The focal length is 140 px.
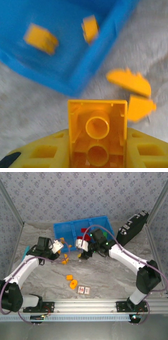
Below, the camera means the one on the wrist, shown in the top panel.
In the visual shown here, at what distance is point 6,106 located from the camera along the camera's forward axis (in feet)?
0.95

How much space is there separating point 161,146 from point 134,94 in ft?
0.51

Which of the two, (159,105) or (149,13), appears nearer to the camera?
(159,105)

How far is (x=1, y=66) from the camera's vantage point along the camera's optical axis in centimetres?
31.1

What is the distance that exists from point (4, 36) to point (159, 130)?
332 millimetres

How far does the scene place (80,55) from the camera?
25.1 cm

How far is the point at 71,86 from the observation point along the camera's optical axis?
0.19m

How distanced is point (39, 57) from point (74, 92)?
0.13m

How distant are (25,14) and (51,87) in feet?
0.72

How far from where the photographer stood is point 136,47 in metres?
0.22

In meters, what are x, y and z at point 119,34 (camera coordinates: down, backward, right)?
(-0.084, -0.236, 0.060)

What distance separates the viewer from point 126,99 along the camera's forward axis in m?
0.22

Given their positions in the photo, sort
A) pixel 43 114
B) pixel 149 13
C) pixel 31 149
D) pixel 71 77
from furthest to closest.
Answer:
pixel 43 114
pixel 149 13
pixel 71 77
pixel 31 149

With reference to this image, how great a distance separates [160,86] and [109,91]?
0.251 ft

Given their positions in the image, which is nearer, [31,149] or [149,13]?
[31,149]

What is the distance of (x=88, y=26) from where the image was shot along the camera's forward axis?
218mm

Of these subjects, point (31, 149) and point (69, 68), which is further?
point (69, 68)

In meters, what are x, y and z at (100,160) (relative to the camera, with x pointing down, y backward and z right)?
(0.040, -0.074, 0.009)

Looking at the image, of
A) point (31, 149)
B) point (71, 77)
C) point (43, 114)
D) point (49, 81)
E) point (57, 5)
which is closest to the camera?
point (31, 149)

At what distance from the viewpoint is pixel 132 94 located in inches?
8.44

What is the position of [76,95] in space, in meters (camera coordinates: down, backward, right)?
(0.016, -0.202, -0.010)

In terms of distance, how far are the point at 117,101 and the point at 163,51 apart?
0.593ft

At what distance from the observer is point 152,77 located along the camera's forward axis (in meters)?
0.21
